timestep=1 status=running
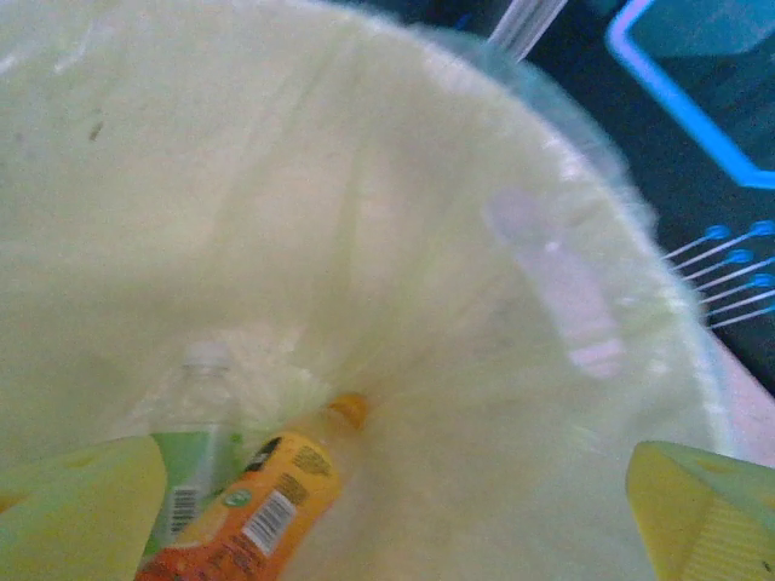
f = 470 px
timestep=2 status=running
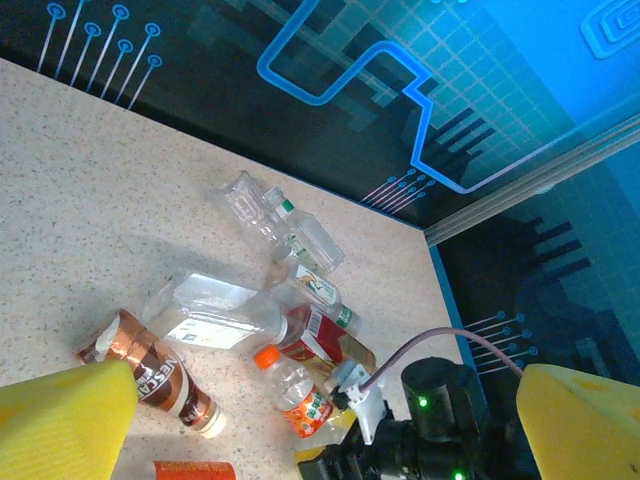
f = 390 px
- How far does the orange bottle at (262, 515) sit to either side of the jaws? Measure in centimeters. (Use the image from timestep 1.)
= 7.4 to the left
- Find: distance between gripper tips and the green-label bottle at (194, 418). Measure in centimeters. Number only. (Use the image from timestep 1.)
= 31.1
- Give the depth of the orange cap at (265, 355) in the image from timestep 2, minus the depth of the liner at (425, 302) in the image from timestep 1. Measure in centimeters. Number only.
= 21.3
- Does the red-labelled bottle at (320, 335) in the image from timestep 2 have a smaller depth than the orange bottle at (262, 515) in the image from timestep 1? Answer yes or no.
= No.
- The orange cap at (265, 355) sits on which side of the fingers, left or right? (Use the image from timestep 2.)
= left
